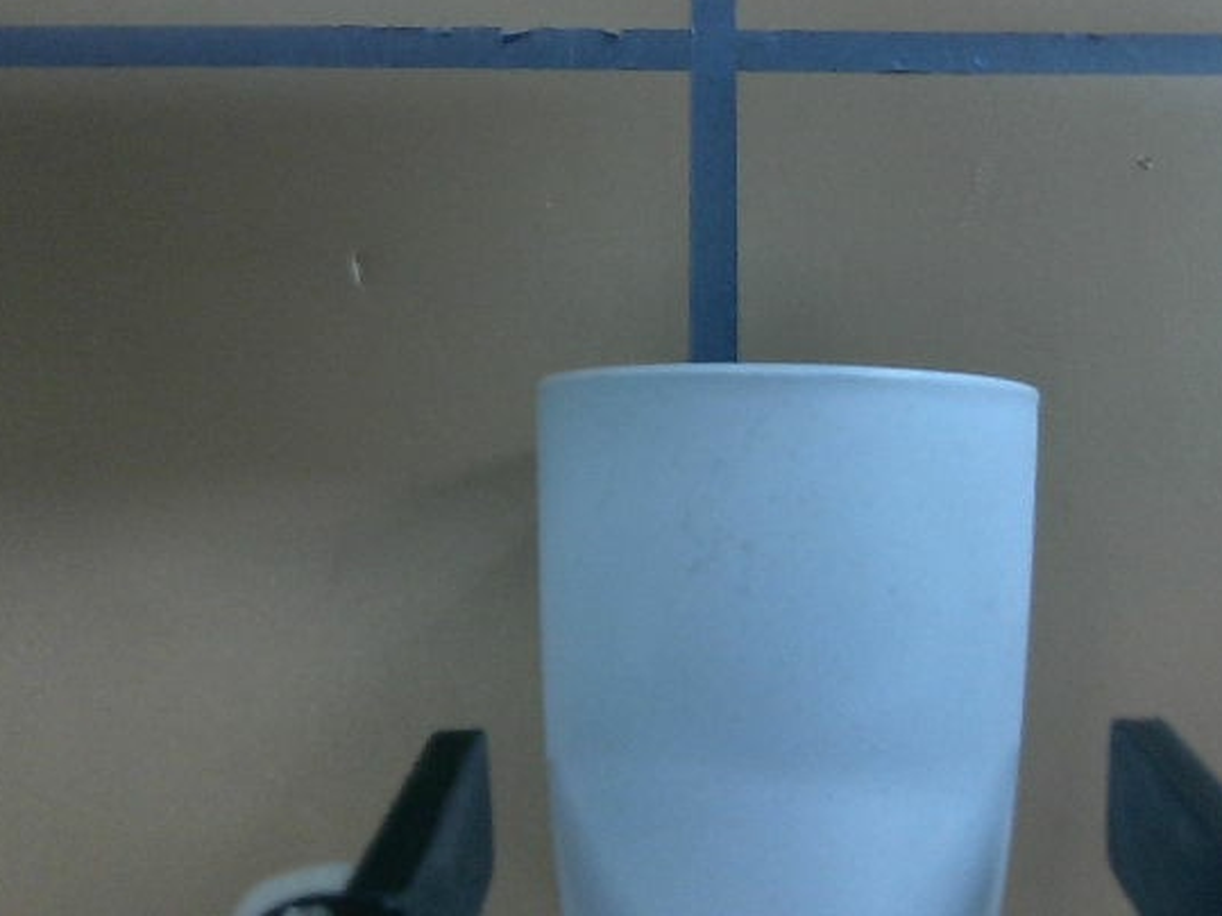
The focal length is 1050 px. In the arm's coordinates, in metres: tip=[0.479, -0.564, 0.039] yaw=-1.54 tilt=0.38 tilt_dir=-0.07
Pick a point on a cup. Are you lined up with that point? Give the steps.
Cup: at (787, 547)
Going straight down, the gripper lands at: (792, 754)
Error right in the image ≈ -0.004 m
Error up in the image ≈ 0.026 m
Image right, in the arm's axes = (cos(yaw), sin(yaw)) = (cos(-1.54), sin(-1.54)) = (0.031, -1.000)
Image up, in the arm's axes = (-sin(yaw), cos(yaw)) = (1.000, 0.031)
Move = error right · image right + error up · image up = -0.004 · (0.031, -1.000) + 0.026 · (1.000, 0.031) = (0.026, 0.005) m
Target = tip + move = (0.479, -0.564) + (0.026, 0.005) = (0.505, -0.559) m
Length of the move = √(0.026² + 0.005²) = 0.026 m
Lined up (within 0.02 m)? 0.026 ≥ 0.02, so no
